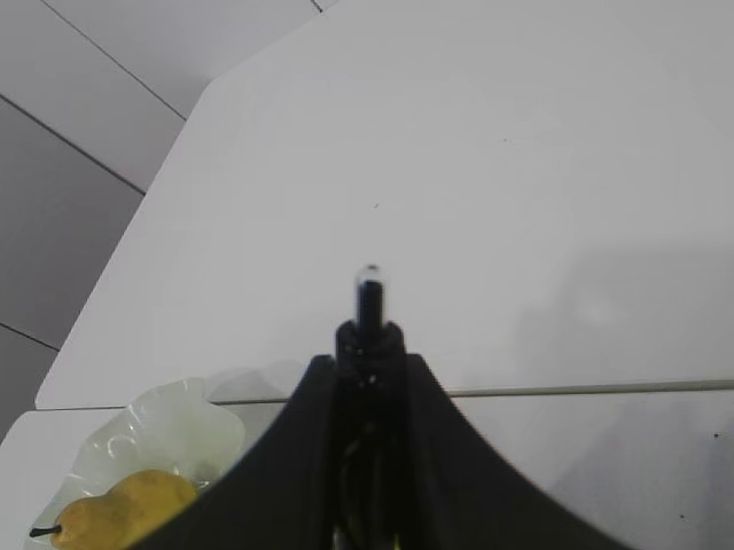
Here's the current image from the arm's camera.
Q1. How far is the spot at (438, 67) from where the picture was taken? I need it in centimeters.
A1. It's 54.2 centimeters away.

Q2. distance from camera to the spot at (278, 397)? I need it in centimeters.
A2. 41.8 centimeters from the camera.

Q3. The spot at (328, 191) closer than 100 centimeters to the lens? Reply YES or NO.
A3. YES

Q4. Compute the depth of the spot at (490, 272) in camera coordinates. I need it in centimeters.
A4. The depth is 35.6 centimeters.

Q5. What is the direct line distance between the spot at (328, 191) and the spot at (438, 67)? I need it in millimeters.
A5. Looks like 160 millimeters.

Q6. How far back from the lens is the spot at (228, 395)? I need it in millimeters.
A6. Maybe 458 millimeters.

